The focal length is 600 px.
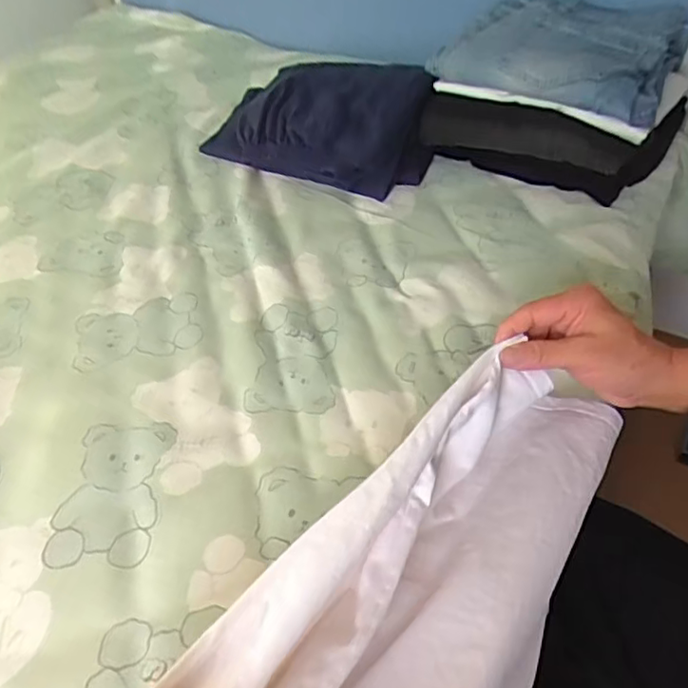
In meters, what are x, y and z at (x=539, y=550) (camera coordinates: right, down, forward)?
(0.141, 0.150, 0.433)

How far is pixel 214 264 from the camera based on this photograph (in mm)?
727

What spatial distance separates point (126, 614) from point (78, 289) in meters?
0.397

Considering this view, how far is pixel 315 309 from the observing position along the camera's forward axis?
677 millimetres

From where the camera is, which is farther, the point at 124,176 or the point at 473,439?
the point at 124,176

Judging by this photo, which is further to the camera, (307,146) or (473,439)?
(307,146)

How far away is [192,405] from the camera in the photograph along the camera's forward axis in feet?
1.909

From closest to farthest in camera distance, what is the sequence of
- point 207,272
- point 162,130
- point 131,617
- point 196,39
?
point 131,617 → point 207,272 → point 162,130 → point 196,39

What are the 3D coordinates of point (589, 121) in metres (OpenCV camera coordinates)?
(0.305, -0.277, 0.742)

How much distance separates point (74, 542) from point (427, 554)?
0.284 meters

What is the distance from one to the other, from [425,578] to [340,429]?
0.162 m

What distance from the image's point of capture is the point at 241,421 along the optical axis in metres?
0.569

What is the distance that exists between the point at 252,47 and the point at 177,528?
0.870 m

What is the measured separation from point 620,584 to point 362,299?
1.236 feet

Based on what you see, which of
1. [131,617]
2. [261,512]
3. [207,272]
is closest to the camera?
[131,617]

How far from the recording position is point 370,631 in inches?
15.37

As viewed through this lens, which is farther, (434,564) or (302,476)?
(302,476)

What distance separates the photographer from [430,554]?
18.20 inches

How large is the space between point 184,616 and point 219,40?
983mm

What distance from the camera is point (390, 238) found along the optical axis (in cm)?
74.7

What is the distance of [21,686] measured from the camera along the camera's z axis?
416 mm

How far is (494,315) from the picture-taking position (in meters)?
0.658

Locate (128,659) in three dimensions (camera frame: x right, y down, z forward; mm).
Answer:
(-153, 225, 426)
